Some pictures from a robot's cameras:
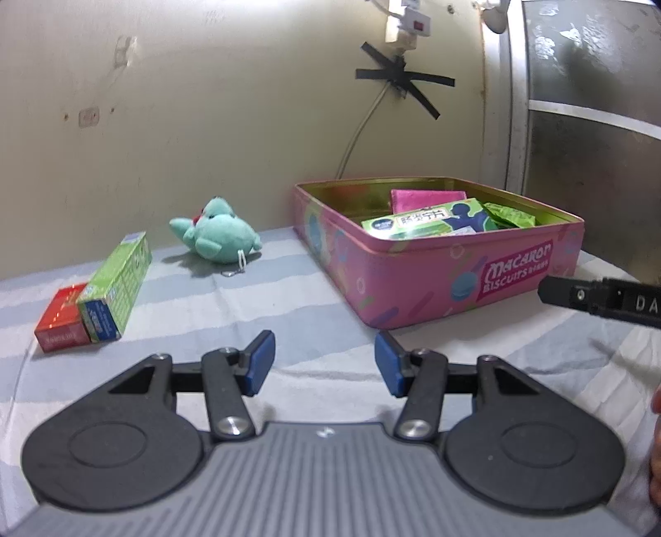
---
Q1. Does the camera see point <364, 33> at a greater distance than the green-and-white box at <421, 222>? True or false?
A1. True.

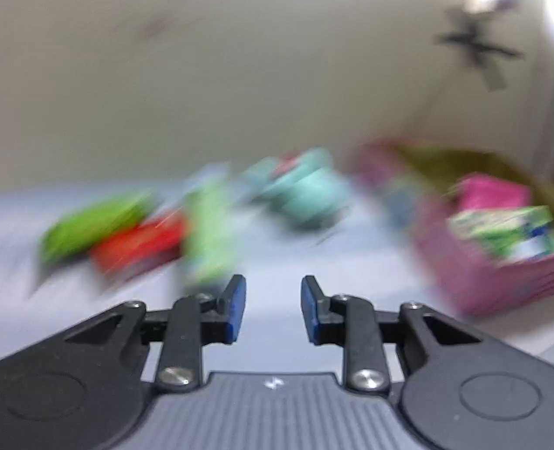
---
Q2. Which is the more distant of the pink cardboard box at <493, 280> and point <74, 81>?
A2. I think point <74, 81>.

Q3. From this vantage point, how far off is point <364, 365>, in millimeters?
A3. Close to 67 mm.

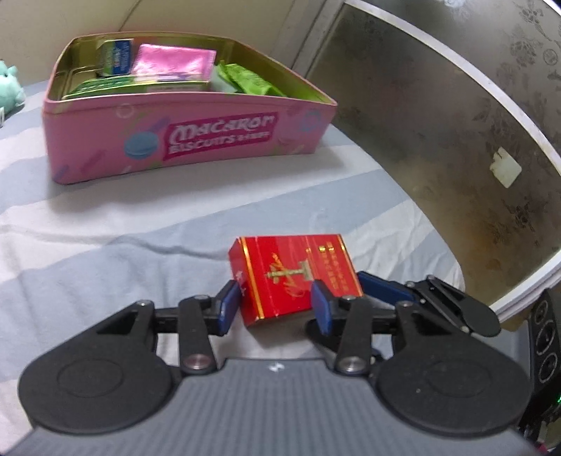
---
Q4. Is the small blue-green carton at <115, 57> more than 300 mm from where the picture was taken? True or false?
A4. False.

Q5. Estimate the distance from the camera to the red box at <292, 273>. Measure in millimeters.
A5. Approximately 154 mm.

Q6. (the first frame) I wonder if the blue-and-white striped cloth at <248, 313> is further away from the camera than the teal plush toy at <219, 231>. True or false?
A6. False.

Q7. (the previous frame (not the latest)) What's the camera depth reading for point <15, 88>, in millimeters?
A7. Around 277 mm.

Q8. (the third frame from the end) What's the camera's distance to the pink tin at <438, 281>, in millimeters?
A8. Its depth is about 220 mm.

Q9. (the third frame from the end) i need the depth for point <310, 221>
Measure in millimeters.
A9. Roughly 361 mm from the viewpoint.

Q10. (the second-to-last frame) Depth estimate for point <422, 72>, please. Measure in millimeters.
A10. That's 426 mm.

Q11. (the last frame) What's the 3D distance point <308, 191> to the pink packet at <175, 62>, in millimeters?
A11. roughly 219 mm

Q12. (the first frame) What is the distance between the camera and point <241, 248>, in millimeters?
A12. Close to 333 mm.

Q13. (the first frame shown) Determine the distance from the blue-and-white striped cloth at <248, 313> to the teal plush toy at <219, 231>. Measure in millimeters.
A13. Approximately 116 mm.

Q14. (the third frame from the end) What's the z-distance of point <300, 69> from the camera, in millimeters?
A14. 394 mm, roughly.

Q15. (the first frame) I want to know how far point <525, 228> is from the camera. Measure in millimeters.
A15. I'd say 228 mm.

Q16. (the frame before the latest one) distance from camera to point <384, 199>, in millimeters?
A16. That's 428 mm.

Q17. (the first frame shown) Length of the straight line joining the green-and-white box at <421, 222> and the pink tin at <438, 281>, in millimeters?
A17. Looks like 75 mm.

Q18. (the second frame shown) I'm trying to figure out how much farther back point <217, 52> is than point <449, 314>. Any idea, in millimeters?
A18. It's 83 mm deeper.

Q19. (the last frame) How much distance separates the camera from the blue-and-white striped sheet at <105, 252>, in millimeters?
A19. The camera is 141 mm from the blue-and-white striped sheet at <105, 252>.

